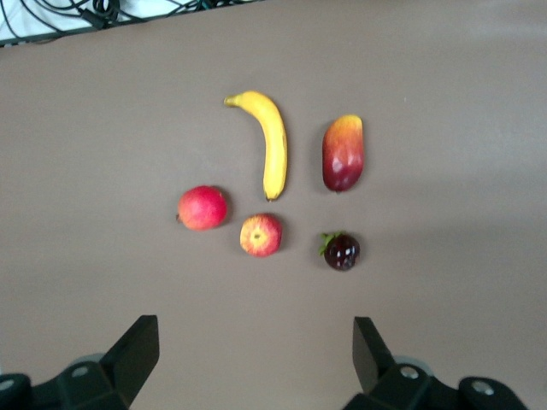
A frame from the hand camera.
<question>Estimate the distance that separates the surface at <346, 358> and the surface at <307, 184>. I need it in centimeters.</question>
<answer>31.8 centimetres.</answer>
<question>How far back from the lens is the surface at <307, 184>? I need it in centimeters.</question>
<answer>57.0 centimetres.</answer>
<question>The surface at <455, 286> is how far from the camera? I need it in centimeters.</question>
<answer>55.1 centimetres.</answer>
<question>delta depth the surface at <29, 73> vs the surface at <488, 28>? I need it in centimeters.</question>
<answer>10.9 centimetres.</answer>
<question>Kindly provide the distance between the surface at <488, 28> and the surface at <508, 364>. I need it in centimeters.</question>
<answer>54.6 centimetres.</answer>
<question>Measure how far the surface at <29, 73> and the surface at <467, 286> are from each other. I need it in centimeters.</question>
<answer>87.6 centimetres.</answer>
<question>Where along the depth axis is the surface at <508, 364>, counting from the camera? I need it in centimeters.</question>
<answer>55.2 centimetres.</answer>
